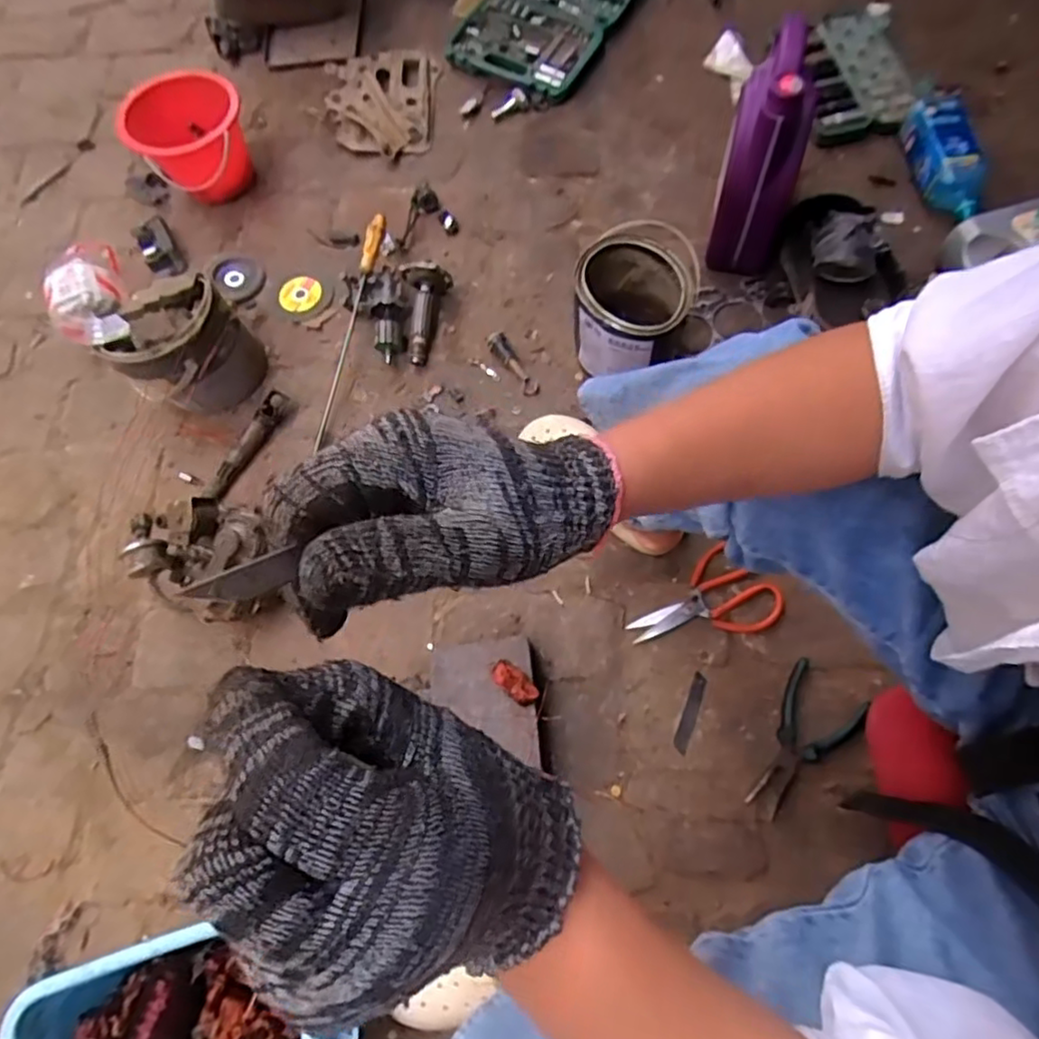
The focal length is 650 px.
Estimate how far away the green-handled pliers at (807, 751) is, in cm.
78.1
